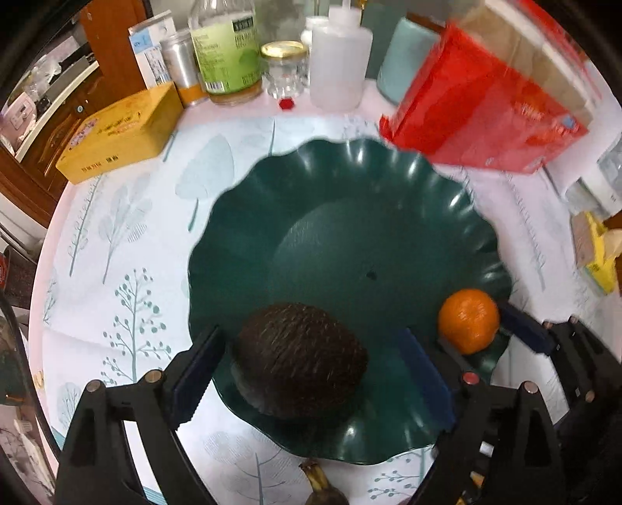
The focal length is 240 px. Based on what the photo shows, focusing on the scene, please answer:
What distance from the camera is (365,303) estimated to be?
15.6cm

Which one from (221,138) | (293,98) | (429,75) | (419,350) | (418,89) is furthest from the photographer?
(293,98)

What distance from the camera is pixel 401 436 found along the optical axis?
0.373 ft

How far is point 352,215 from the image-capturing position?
176 mm

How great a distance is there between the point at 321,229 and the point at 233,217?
0.208 feet

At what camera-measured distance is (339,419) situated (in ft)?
0.407

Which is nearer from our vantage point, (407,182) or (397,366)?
(397,366)

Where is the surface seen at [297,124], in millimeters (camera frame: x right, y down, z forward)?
(-13, -146, 221)

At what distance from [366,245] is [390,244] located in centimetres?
1.9

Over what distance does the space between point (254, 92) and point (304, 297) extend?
0.249 m

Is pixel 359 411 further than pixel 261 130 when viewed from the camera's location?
No

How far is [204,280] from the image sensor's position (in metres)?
0.141

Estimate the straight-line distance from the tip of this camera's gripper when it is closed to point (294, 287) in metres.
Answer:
0.034

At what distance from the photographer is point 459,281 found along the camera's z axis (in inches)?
6.32

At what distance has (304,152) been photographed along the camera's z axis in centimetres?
17.4

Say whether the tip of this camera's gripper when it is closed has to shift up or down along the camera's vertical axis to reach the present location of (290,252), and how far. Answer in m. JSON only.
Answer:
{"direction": "up", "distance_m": 0.042}

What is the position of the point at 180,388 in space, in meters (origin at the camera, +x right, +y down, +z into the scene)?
(-0.044, 0.043, 0.064)

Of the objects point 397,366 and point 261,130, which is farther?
point 261,130

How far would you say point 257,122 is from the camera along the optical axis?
221 millimetres

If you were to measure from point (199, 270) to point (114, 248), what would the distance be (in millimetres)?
117

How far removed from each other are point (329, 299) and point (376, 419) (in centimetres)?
8.7

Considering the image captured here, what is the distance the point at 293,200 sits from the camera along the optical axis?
0.175 m

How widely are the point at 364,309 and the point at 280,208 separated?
0.308 feet

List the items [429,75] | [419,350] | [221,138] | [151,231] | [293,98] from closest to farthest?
[419,350], [429,75], [151,231], [221,138], [293,98]

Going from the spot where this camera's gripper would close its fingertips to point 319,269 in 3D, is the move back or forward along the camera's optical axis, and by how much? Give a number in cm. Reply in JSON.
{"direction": "forward", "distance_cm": 3.1}

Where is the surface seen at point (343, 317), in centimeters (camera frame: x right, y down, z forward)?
(2.2, 3.5, 15.2)

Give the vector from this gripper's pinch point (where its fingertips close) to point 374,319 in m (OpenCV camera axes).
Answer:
(0.043, 0.003, 0.022)
